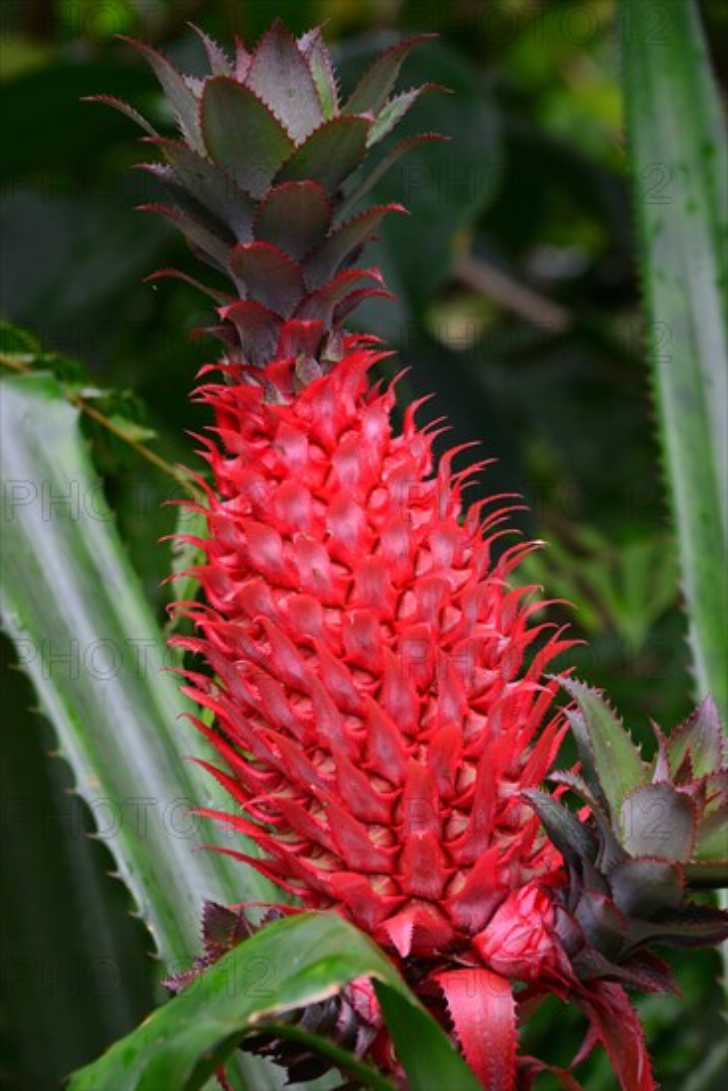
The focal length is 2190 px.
How wide is the pineapple crown at 276,187, for grasping purposes? Round it. Don't use digits.

Nine centimetres.

How far does the camera sit from the pineapple crown at 276,187? Round it. Don't use digits.

Fifty-nine centimetres.

What depth does the camera see the purple-tinged crown leaf at 604,746 at? Round it. Don't use digits.

Fifty-six centimetres.

